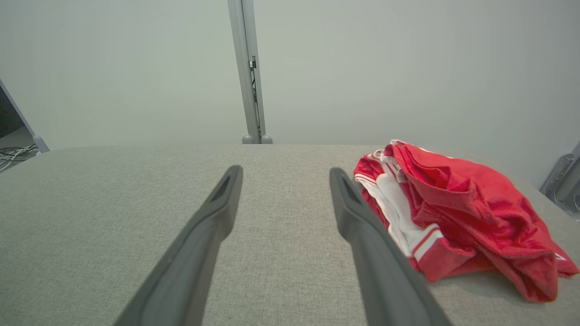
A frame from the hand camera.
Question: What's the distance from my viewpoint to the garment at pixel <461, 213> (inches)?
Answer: 7.0 in

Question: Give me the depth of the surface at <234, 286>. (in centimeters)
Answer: 21.2 cm

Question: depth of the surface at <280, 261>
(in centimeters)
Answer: 23.0 cm

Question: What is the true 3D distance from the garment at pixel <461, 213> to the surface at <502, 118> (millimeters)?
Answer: 691 mm

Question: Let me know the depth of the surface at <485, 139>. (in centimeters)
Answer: 67.4 cm

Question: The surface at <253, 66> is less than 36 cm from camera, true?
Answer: No

